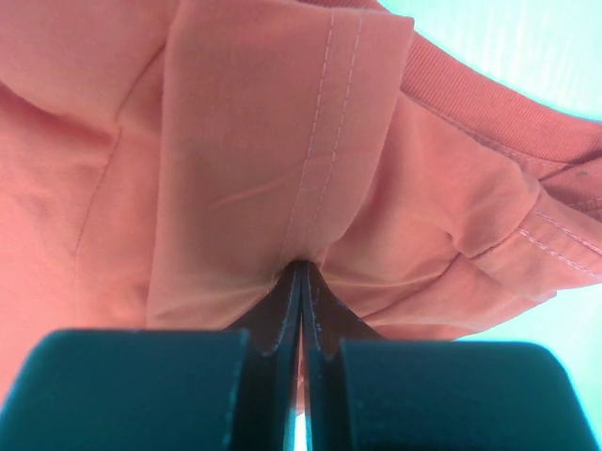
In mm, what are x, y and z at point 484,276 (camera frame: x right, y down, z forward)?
(69, 18, 138)

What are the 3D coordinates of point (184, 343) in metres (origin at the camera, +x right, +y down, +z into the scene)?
(-0.011, 0.010, 0.033)

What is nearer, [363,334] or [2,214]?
[363,334]

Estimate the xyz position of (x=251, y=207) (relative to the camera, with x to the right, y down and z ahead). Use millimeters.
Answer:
(-16, -7, 117)

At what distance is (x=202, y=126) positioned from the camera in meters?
0.10

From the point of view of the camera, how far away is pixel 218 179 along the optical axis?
4.46 inches

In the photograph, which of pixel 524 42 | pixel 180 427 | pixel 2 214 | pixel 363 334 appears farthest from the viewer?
pixel 2 214

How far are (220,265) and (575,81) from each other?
0.13 meters

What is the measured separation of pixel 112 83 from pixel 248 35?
4.3 centimetres

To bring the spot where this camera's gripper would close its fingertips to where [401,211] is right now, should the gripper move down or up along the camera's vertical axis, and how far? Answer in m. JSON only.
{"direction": "up", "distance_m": 0.024}

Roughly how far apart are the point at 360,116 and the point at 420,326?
101 millimetres

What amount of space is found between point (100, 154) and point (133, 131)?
0.056 ft

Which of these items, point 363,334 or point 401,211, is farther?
point 401,211

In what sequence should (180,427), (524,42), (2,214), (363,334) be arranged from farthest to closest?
(2,214) > (524,42) > (363,334) > (180,427)

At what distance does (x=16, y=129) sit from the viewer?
0.12 metres

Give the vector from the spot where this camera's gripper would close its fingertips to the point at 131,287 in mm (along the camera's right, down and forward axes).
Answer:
(-72, 7, 7)

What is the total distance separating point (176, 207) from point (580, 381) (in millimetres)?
236

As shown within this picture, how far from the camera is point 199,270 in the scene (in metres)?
0.13

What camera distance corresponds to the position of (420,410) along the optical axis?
29mm

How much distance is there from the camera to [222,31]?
9.2cm

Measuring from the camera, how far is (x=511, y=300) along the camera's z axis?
14.2cm

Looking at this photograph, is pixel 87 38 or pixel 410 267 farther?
pixel 410 267

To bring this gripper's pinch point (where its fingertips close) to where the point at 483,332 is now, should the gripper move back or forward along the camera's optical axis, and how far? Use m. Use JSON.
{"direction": "forward", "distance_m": 0.028}

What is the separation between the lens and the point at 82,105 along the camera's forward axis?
0.357ft

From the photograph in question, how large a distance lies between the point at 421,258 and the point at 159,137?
0.10m

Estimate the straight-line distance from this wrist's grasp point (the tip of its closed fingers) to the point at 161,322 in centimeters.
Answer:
6.0

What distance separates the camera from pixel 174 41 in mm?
93
